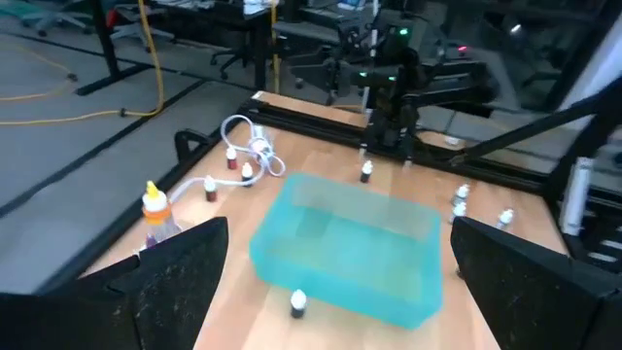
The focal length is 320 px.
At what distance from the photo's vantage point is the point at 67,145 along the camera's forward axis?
1913mm

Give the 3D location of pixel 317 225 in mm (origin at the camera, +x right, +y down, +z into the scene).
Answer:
(6, 80, 543)

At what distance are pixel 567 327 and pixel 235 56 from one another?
3.581 metres

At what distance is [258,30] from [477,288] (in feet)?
7.868

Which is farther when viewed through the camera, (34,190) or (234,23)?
(234,23)

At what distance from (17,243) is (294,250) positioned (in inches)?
60.69

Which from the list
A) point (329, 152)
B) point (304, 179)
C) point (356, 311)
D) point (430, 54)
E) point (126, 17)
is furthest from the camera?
point (126, 17)

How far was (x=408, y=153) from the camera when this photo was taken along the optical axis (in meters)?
0.725

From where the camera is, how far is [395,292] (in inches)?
18.06

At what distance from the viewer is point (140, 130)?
2.141 metres

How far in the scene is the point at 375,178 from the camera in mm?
670

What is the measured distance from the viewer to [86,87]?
247.7cm

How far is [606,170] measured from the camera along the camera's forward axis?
666mm

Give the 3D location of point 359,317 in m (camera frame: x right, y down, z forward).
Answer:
(0.061, 0.186, 0.422)

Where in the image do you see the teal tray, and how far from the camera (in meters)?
[346, 247], 0.513 meters

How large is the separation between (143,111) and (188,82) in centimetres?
61.4

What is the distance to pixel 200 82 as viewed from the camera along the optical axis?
284.4 centimetres

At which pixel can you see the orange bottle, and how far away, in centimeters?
[155,210], 41.3 centimeters

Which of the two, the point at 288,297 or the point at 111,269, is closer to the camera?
the point at 111,269
